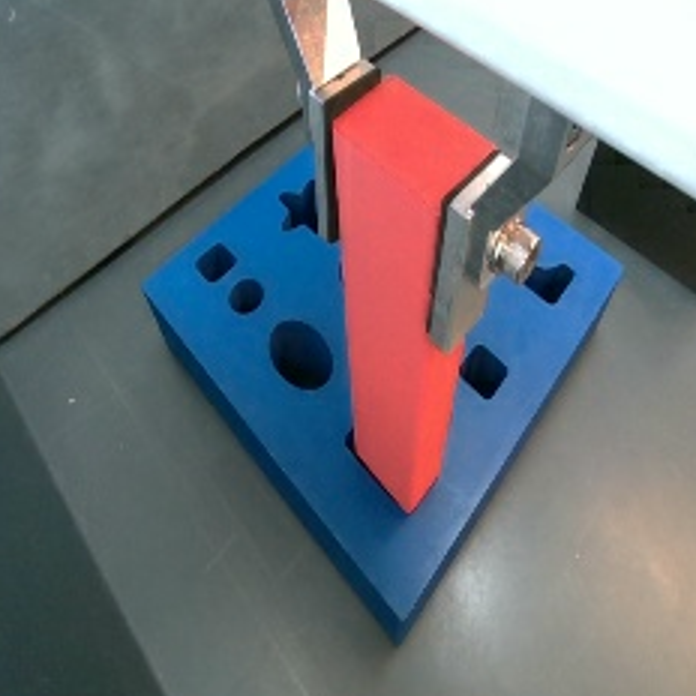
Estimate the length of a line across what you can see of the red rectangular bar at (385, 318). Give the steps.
Physical size ≈ 14.3 cm
Opposite edges: (363, 461), (420, 97)
Size in pixels = √((420 − 363)² + (461 − 97)²) = 368 px
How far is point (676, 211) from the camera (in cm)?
34.4
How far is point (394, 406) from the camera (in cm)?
18.3
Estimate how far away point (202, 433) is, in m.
0.313
